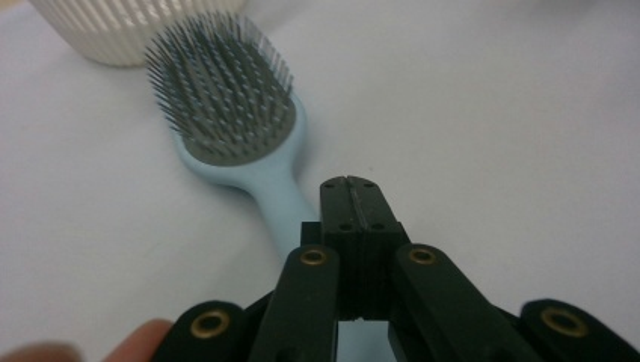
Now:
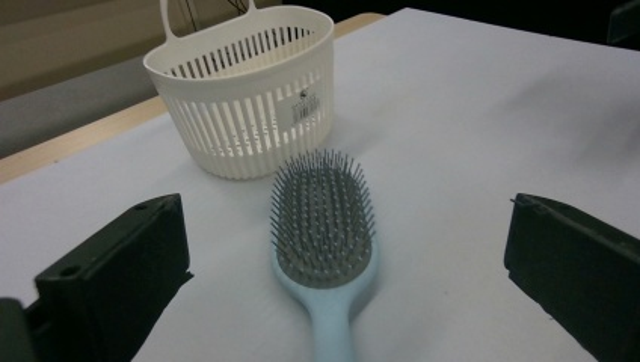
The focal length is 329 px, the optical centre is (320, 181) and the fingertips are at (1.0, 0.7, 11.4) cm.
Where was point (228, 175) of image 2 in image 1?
[116, 61]
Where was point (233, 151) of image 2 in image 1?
[107, 26]
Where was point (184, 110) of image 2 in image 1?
out of view
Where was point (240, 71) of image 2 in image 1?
out of view
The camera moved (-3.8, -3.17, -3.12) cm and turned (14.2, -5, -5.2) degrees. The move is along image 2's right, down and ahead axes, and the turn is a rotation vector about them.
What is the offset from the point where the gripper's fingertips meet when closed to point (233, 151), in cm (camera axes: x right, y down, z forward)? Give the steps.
Same point in image 1: (107, 26)
Lens distortion: small
With the camera's turn undone = (107, 26) rotated by (-14.2, 5, 5.2) degrees = (170, 107)
Shift in x = 170 - 233 = -63 px
Pixels from centre = 170 - 320 = -150 px
Depth = (focal length * move right - pixels from centre * move ahead) / shift = (329 * (-3.8) - (-150) * (-3.12)) / (-63) = (-1250.2 - 468) / (-63) = -1718.2 / (-63) = 27.3 cm
Right of the camera = (x - centre x) * depth / focal length = (233 - 320) * 27.3 / 329 = -7.2 cm
Down from the camera = (y - centre y) * depth / focal length = (151 - 181) * 27.3 / 329 = -2.5 cm
Offset = (right, down, depth) - fingertips = (-7.2, -2.5, 27.3) - (1.0, 0.7, 11.4) = (-8.2, -3.2, 15.9) cm
Between the fingers? no
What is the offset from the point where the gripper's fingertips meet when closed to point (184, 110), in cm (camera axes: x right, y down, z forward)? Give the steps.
Same point in image 1: out of view, so can't triangulate
Depth by eye: about 24.4 cm
Right of the camera = (x - centre x) * depth / focal length = (184 - 320) * 24.4 / 329 = -10.1 cm
Down from the camera = (y - centre y) * depth / focal length = (110 - 181) * 24.4 / 329 = -5.3 cm
Offset = (right, down, depth) - fingertips = (-10.1, -5.3, 24.4) - (1.0, 0.7, 11.4) = (-11.1, -6.0, 13.0) cm
Between the fingers? no
